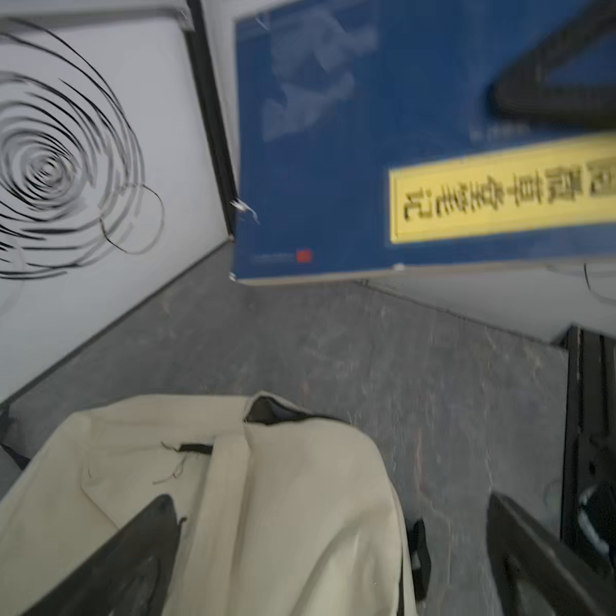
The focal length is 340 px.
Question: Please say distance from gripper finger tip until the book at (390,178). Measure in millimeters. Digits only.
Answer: 119

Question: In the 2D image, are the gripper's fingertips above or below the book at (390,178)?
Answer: below

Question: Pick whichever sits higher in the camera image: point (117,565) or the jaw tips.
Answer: the jaw tips

